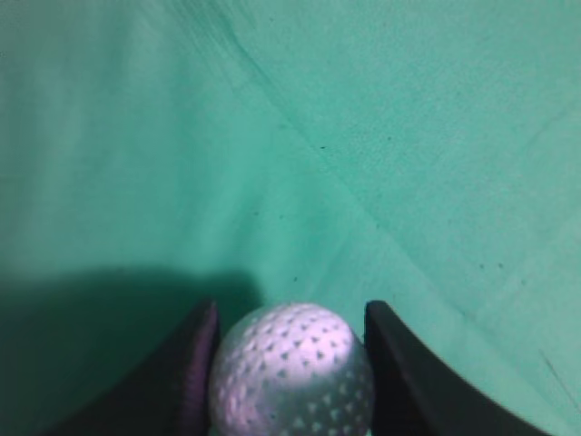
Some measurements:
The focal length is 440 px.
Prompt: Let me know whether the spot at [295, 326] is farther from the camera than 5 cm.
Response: Yes

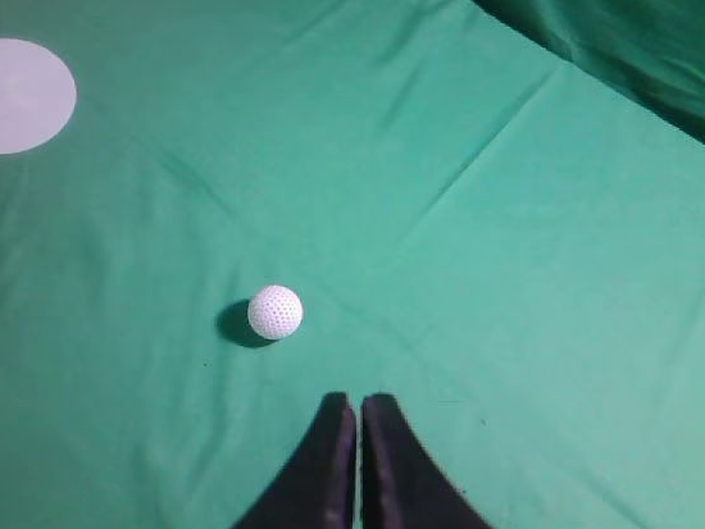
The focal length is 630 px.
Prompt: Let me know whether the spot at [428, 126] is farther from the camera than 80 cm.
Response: No

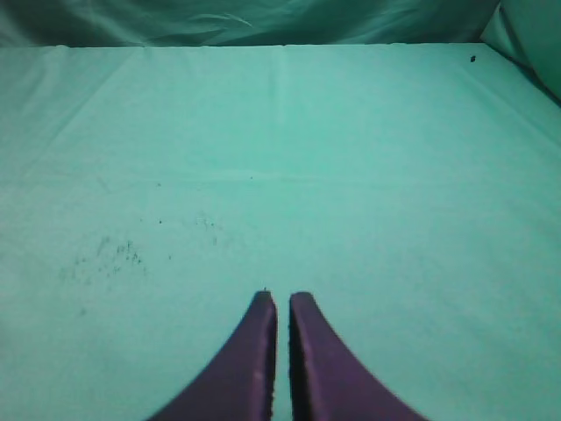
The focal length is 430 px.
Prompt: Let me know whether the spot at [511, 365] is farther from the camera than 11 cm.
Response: Yes

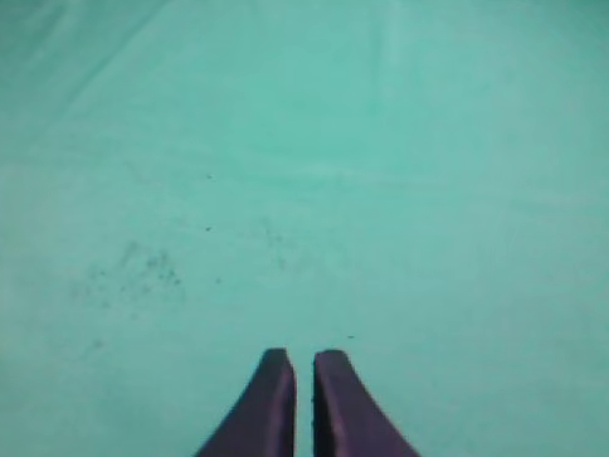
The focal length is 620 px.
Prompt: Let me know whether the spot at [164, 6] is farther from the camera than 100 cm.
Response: No

